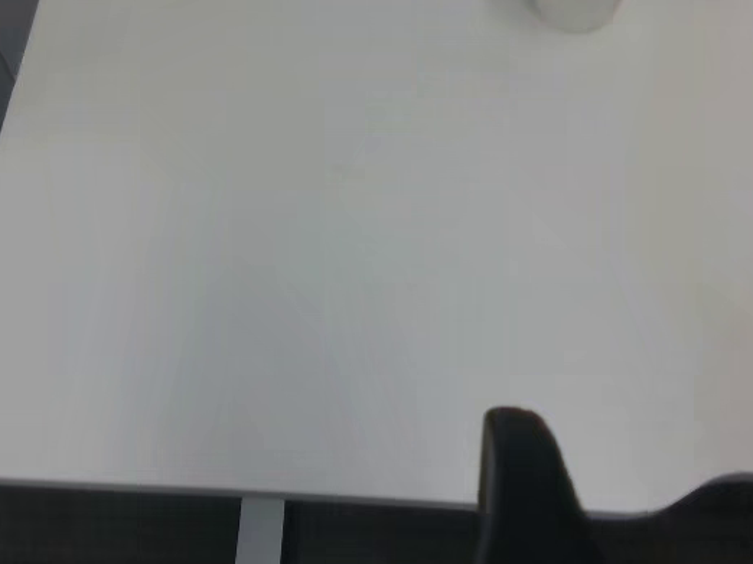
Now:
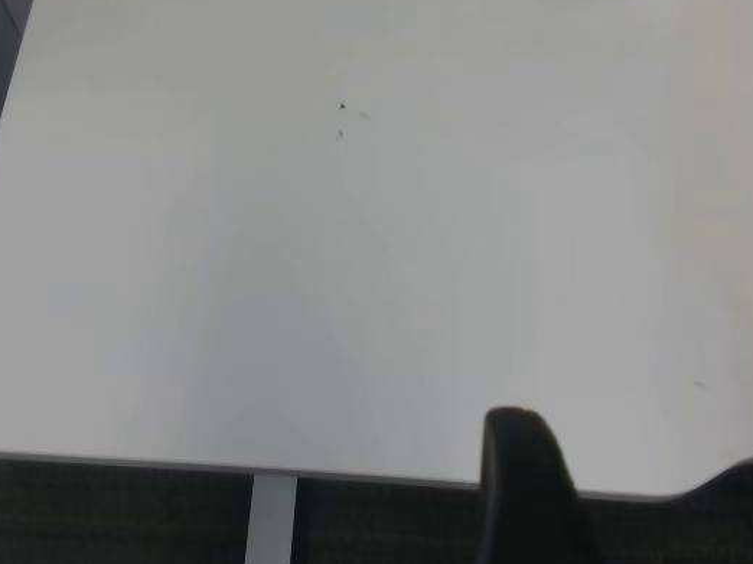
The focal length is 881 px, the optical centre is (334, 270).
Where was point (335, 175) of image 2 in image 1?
[319, 210]
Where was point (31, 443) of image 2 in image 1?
[22, 473]
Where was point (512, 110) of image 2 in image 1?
[488, 148]
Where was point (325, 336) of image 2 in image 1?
[309, 367]
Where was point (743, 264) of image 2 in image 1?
[709, 296]
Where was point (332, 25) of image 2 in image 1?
[316, 66]
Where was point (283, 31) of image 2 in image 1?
[268, 72]
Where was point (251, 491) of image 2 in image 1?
[238, 520]
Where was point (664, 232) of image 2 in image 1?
[634, 266]
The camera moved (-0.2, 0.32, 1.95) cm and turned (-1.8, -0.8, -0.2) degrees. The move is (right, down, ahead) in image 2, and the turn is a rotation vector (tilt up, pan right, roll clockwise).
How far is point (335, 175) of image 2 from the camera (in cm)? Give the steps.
Match in image 1: (319, 210)
Lens distortion: small
Without the rotation = (319, 210) rotated by (1.8, 0.8, 0.2) degrees = (332, 182)
Shift in y = 182 - 175 = 7 px, too small to triangulate
Estimated depth ≈ 55.4 cm
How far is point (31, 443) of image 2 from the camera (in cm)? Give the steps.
Match in image 1: (22, 473)
Lens distortion: small
Without the rotation = (22, 473) rotated by (1.8, 0.8, 0.2) degrees = (37, 442)
Shift in x = 37 - 31 = 6 px, too small to triangulate
Estimated depth ≈ 48.5 cm
